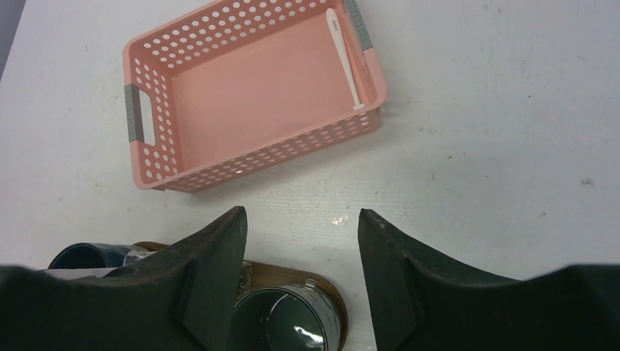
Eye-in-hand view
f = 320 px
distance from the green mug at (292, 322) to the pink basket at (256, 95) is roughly 11.5 inches
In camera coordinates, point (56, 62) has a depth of 22.4 inches.
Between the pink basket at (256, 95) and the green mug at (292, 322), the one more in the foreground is the green mug.
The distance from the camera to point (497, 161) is 13.5 inches.
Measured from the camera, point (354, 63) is 16.1 inches away.
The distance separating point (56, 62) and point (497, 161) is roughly 28.6 inches.
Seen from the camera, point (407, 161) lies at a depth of 14.5 inches.
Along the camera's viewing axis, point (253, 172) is 16.3 inches out.
